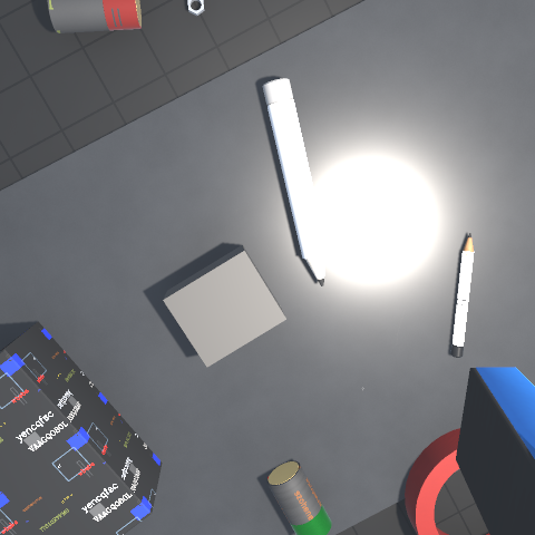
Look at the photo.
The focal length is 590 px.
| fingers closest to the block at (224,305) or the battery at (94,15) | The block. |
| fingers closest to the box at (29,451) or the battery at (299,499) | The box. |
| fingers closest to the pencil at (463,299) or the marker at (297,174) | The marker. |
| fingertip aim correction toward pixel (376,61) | 3.4 inches to the right, 1.7 inches up. |
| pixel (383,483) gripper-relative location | 3.9 inches to the right, 9.5 inches down, 10.0 inches forward. |
